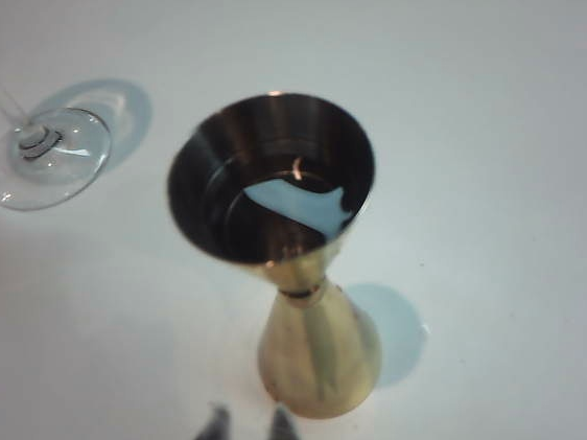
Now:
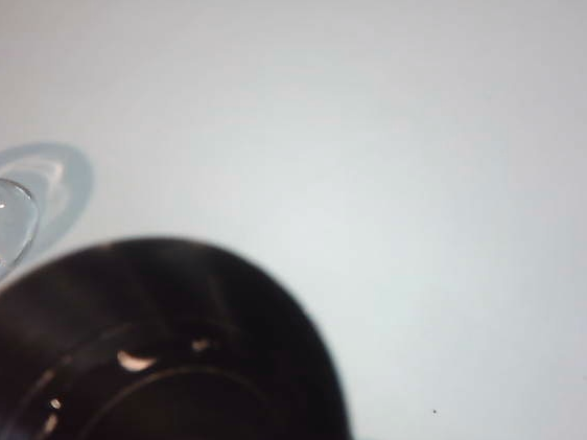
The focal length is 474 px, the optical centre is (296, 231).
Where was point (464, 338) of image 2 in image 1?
[447, 216]
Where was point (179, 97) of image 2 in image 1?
[214, 38]
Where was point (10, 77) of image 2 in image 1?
[66, 23]
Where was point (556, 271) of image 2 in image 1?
[520, 167]
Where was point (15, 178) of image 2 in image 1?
[86, 108]
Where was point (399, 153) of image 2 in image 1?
[401, 80]
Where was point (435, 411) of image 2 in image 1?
[421, 264]
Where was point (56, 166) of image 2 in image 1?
[119, 98]
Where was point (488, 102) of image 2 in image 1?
[476, 37]
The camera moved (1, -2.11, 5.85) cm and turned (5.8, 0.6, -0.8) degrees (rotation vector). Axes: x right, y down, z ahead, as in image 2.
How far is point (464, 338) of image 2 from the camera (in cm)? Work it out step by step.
In image 1: (447, 216)
Lens distortion: small
With the camera's turn undone = (447, 216) rotated by (-5.8, -0.6, 0.8) degrees = (442, 266)
Shift in y = 266 - 338 = -72 px
Pixels from centre = 266 - 231 = 35 px
Depth = (focal length * move down - pixels from centre * move ahead) / shift = (474 * (-2.11) - 35 * 5.85) / (-72) = (-1000.14 - 204.75) / (-72) = -1204.89 / (-72) = 16.7 cm
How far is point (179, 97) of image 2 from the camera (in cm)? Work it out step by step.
In image 1: (214, 38)
Lens distortion: small
With the camera's turn undone = (214, 38) rotated by (-5.8, -0.6, 0.8) degrees = (214, 91)
Shift in x = 214 - 179 = 35 px
Pixels from centre = 214 - 296 = -82 px
Depth = (focal length * move right - pixels from centre * move ahead) / shift = (474 * 1 - (-82) * 5.85) / 35 = (474 - (-479.7)) / 35 = 953.7 / 35 = 27.2 cm
